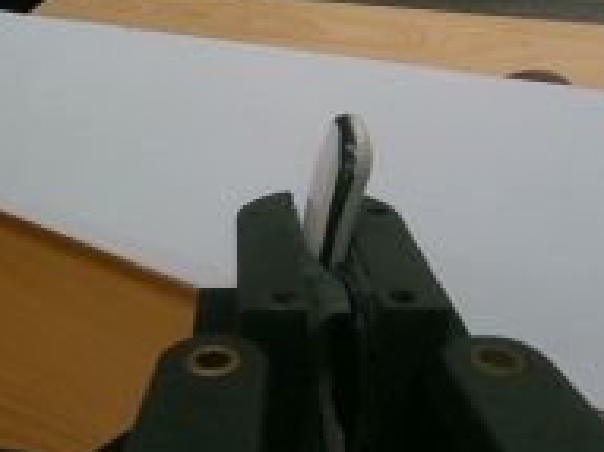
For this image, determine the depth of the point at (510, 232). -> The point at (510, 232) sits about 13.9 inches away.
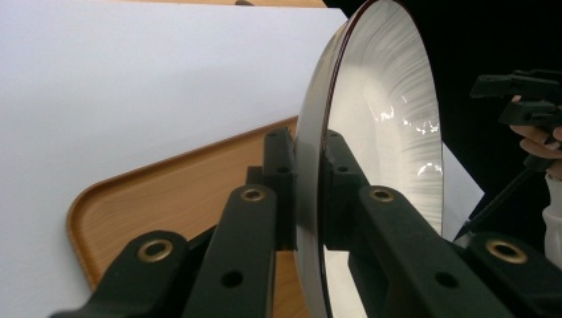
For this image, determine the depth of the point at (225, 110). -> The point at (225, 110) sits about 13.8 inches away.
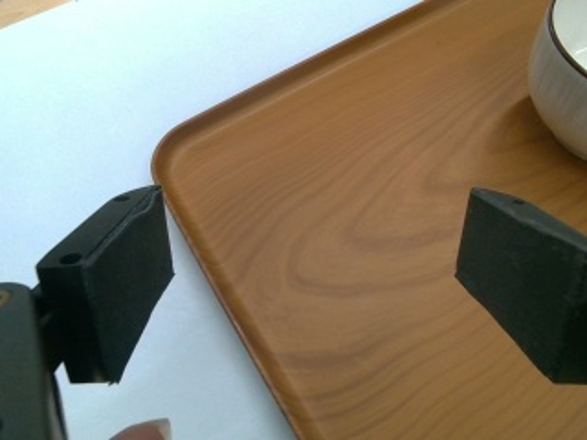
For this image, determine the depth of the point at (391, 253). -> The point at (391, 253) sits about 8.2 inches away.
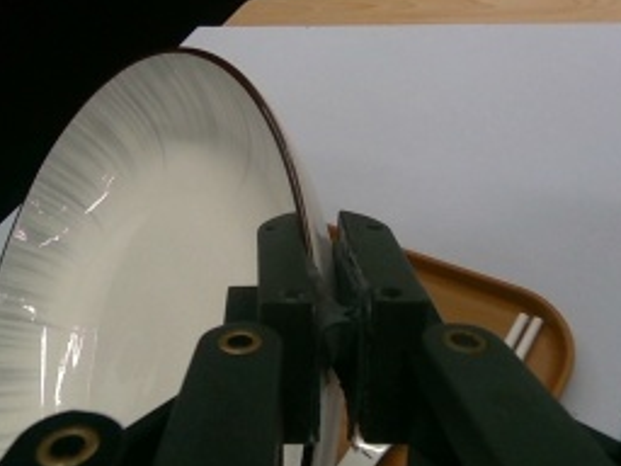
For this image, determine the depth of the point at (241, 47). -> The point at (241, 47) sits about 23.1 inches away.
